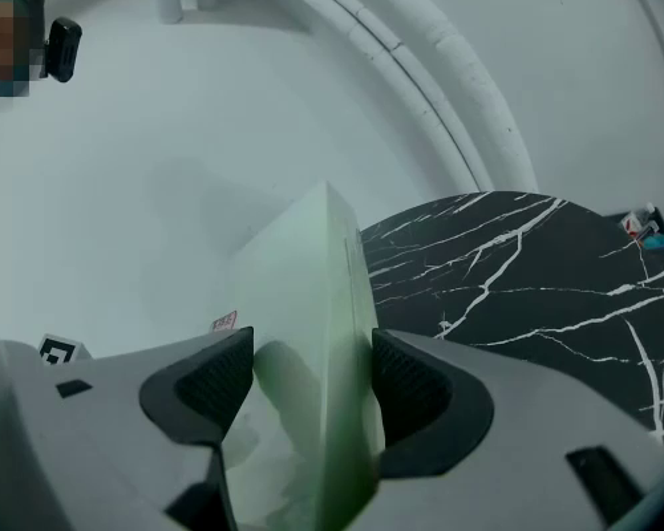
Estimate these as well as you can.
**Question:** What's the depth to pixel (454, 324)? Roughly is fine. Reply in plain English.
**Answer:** Pixel (454, 324) sits about 19 cm away.

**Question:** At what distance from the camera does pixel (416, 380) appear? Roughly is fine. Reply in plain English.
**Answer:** The camera is 6 cm from pixel (416, 380).

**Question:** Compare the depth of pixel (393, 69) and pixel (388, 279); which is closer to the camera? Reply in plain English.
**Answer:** That's pixel (388, 279).

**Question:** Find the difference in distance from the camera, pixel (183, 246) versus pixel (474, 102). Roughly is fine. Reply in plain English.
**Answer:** 18 cm more distance.

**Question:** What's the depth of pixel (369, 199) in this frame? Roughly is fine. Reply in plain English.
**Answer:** I'd say 74 cm.

